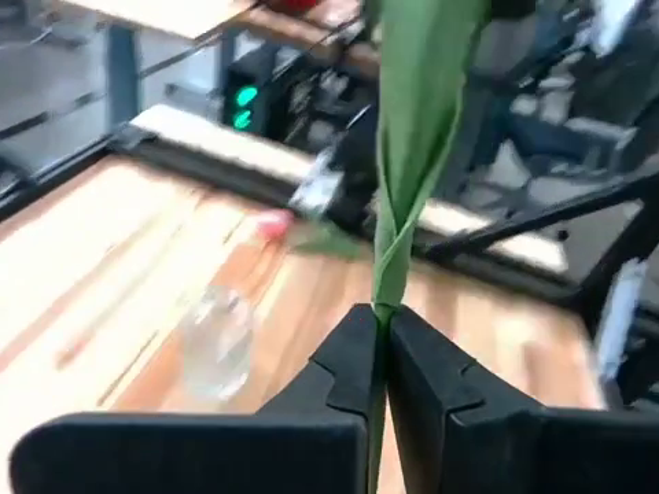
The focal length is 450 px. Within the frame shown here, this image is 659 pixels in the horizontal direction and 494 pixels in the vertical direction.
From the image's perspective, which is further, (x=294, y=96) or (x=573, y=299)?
(x=294, y=96)

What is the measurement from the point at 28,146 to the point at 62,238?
82.04 inches

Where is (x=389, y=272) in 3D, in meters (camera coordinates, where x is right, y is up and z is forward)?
(0.013, -0.006, 0.099)

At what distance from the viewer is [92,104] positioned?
2.66 metres

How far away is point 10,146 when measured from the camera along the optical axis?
84.50 inches

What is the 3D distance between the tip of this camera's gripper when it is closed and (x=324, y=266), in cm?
47.8

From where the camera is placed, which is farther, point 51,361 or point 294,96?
point 294,96

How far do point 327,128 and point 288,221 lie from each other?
205.6cm

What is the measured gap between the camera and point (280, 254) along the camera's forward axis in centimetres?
58.6

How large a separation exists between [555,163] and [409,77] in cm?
260.1

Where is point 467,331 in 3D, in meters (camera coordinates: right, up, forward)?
(0.174, -0.106, 0.552)

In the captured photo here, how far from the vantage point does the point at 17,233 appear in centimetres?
50.9

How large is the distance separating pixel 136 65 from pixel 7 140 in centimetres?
106.2

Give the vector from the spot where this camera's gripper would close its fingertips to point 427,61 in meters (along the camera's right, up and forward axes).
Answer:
(0.008, 0.059, -0.017)

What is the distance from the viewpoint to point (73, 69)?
2941 millimetres

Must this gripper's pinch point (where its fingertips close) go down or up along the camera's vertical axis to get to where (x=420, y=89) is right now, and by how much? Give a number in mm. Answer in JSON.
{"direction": "up", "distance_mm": 53}

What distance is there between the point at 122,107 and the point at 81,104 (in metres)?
1.22

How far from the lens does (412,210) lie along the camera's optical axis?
9.8cm

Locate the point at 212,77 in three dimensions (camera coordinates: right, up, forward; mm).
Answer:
(-821, 1191, 3142)

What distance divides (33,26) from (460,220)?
377.6cm

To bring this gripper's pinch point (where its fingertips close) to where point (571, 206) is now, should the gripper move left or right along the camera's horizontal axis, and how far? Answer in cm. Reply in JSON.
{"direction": "right", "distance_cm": 29.0}

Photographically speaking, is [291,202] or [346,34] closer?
[291,202]

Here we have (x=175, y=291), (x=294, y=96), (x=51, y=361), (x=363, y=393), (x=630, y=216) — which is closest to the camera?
(x=363, y=393)

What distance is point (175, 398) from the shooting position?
0.40 meters

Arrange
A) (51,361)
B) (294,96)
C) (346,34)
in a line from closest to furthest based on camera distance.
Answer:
(51,361), (346,34), (294,96)

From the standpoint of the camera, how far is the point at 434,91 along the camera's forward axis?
9.4 centimetres

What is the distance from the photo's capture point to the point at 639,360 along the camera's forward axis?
641mm
